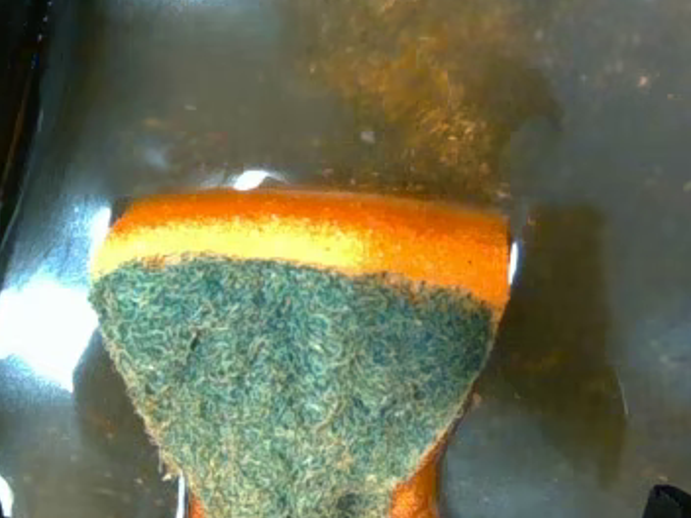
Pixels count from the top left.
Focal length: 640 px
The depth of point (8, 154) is eleven centimetres.
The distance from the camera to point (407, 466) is ten centimetres.
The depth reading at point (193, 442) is eleven centimetres.
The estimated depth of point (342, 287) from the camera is ten centimetres.
